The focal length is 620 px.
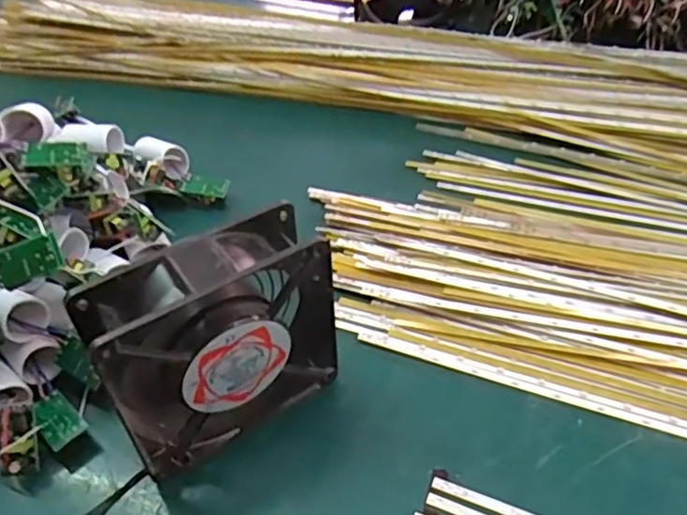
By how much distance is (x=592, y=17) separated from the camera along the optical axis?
2.264 ft

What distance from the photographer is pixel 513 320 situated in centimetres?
40.2

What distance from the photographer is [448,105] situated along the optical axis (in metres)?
0.592

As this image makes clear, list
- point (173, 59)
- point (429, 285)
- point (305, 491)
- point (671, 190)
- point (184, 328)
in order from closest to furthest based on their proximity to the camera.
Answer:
point (184, 328)
point (305, 491)
point (429, 285)
point (671, 190)
point (173, 59)

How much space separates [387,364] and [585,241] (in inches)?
6.90

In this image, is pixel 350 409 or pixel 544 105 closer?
pixel 350 409

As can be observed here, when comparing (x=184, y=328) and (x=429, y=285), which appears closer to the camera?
(x=184, y=328)

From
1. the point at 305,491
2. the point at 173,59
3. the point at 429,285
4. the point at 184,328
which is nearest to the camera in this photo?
the point at 184,328

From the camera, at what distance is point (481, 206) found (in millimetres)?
473

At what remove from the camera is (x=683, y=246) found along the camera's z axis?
44.0cm

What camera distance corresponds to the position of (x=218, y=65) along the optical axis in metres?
0.643

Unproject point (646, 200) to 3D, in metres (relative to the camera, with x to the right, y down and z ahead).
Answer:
(0.246, -0.046, 0.496)

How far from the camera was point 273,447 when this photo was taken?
0.352 meters

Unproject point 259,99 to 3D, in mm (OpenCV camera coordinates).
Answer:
(-86, -163, 640)

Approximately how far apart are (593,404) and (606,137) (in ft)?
0.933

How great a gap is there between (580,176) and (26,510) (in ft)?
1.522

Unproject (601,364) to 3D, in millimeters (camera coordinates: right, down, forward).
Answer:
(161, 67, 382)

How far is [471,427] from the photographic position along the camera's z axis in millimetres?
355

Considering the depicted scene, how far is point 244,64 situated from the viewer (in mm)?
639

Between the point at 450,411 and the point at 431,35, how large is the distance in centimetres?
44.6

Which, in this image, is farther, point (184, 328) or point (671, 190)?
point (671, 190)

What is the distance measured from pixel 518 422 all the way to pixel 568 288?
10.8cm

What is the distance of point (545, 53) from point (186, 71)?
37.1cm
